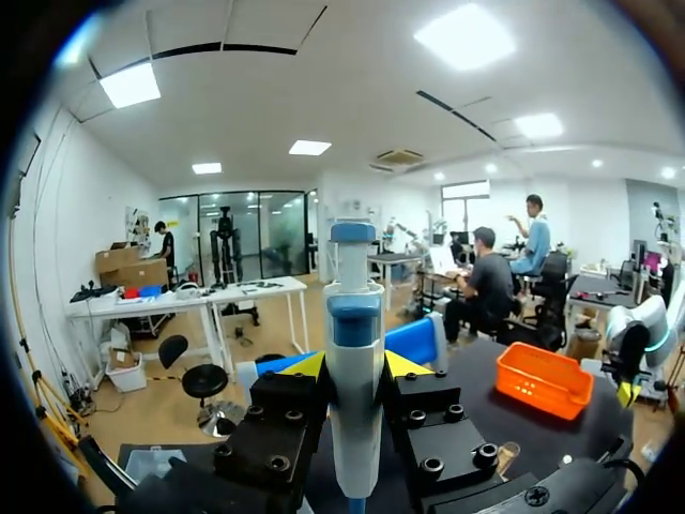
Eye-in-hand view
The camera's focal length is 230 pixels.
Let me know the depth of the surface at (211, 315). Report lengths in centimetres. -> 149
How much further away from here is the surface at (424, 201) than the surface at (362, 261) (centimetres)? -> 586
How far do you reckon the surface at (362, 261) is from the surface at (393, 104) (centimetres)? -> 275
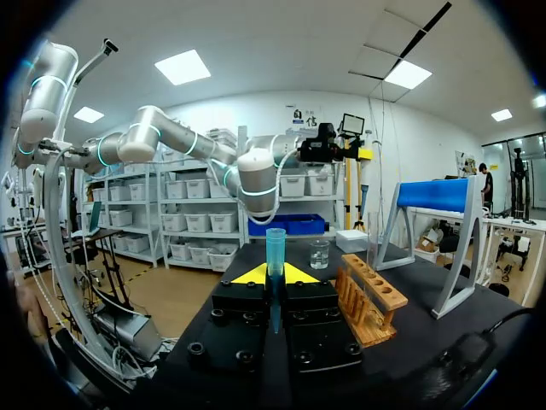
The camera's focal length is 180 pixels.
Let me know the depth of the surface at (267, 92). Report lengths in centimetres. -> 250
How much further away from here is the surface at (214, 107) than the surface at (337, 323) (centimetres)? -> 247
How far do you reckon the surface at (337, 323) is from the surface at (339, 77) (centimetres)? -> 282
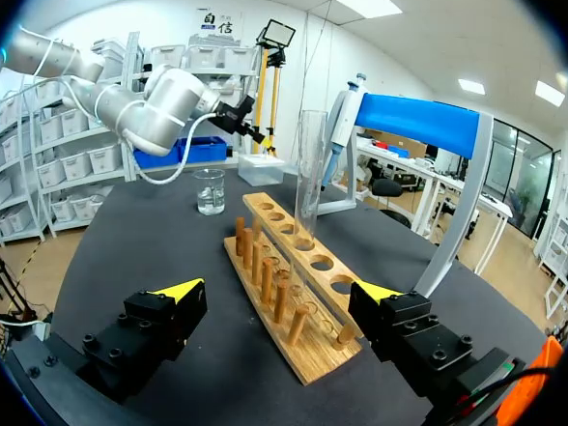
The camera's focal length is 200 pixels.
Let me know the depth of the surface at (323, 96). Report lengths in centimetres. -> 252
How much further away from here is the surface at (241, 51) than the surface at (126, 297) (centimetres)? -> 116
How far do you reckon the surface at (241, 51) is from the surface at (220, 58) (centimetres)? -> 19
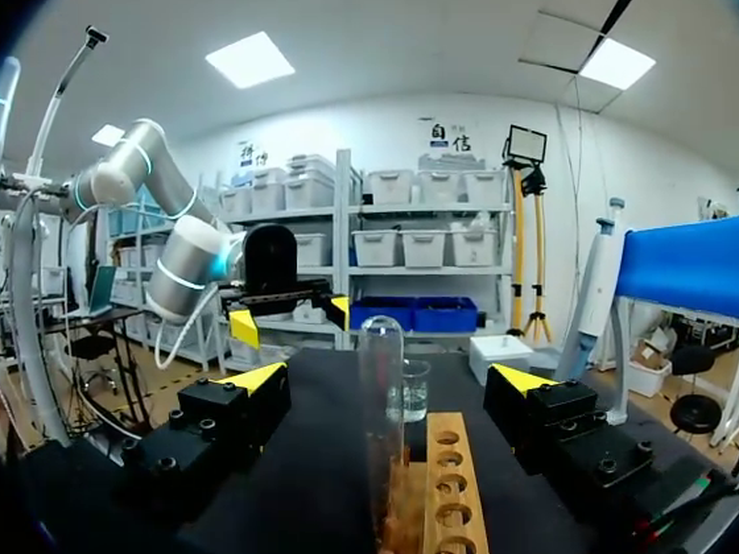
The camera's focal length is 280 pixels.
Let me know the depth of the surface at (457, 358). Report lengths in centimetres. -> 64
How much further away from here is the surface at (591, 240) than the surface at (425, 240) (centimetres)? -> 29
How far do you reckon the surface at (302, 129) is from the surface at (425, 240) (centimetres)? -> 183
